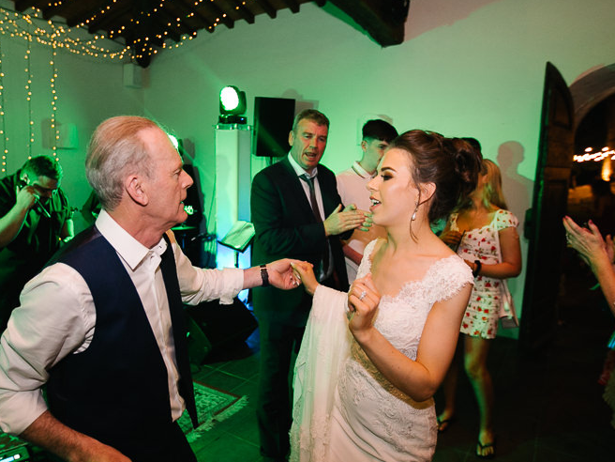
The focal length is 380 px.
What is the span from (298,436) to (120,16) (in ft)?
24.6

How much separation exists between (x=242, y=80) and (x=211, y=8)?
1.19 metres

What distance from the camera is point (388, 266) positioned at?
1660mm

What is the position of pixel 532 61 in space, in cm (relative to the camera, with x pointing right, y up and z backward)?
(253, 191, -452)

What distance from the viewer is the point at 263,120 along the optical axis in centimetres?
546

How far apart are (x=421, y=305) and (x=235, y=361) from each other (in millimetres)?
2932

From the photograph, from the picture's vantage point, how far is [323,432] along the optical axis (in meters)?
1.61

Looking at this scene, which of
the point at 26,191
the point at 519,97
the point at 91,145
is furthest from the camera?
the point at 519,97

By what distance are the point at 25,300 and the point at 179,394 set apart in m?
0.71

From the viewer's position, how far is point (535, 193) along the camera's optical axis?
156 inches

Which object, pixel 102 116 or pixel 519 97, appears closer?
pixel 519 97

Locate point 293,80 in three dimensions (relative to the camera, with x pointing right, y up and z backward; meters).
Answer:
(-0.24, 2.40, -6.12)

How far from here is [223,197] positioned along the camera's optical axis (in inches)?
232

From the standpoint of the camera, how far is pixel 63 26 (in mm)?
6317

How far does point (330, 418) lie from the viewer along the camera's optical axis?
1.62 m

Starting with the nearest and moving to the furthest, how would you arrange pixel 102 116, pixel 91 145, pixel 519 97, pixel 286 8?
pixel 91 145, pixel 519 97, pixel 286 8, pixel 102 116

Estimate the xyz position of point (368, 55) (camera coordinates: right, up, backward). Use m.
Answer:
(0.84, 2.45, -5.45)

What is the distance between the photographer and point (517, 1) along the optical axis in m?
4.52

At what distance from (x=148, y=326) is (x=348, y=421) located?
2.99ft

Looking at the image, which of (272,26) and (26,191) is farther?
(272,26)

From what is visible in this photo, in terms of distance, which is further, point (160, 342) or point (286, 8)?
point (286, 8)

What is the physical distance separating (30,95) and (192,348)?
5308 millimetres

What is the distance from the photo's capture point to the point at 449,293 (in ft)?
4.40
